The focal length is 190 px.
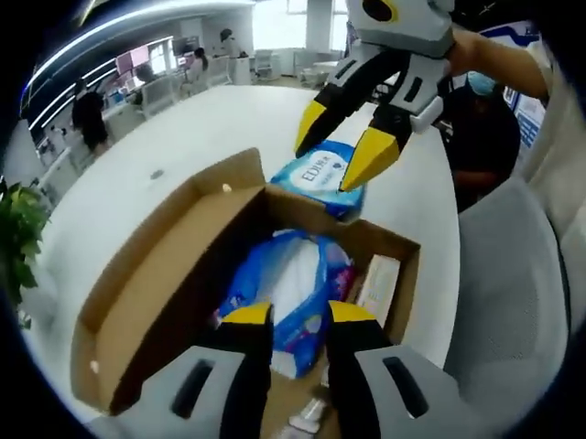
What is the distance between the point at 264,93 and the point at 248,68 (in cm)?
372.3

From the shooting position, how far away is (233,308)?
141mm

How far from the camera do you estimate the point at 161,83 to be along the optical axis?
140.1 cm

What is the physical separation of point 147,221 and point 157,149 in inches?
13.92

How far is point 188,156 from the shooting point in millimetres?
376

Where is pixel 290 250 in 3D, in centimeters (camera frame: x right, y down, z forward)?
(-0.9, 3.1, 18.3)

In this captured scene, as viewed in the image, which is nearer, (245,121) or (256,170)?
(256,170)

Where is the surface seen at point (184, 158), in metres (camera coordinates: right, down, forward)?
(-0.266, -0.136, 0.372)

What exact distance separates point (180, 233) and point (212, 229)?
81mm

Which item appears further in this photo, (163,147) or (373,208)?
(163,147)

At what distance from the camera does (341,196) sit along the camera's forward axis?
253mm

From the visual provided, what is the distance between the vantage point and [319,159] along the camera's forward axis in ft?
0.98

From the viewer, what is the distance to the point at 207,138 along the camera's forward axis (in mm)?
426

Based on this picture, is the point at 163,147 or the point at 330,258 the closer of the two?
the point at 330,258

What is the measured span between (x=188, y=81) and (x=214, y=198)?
360.3 cm

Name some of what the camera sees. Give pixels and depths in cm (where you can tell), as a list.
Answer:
- open shoe box (165, 274)
- tissue packet (320, 176): 27.0 cm
- blue soft pack (291, 291): 16.5 cm

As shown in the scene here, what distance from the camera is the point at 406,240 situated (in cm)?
14.2

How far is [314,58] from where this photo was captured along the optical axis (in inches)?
129.72
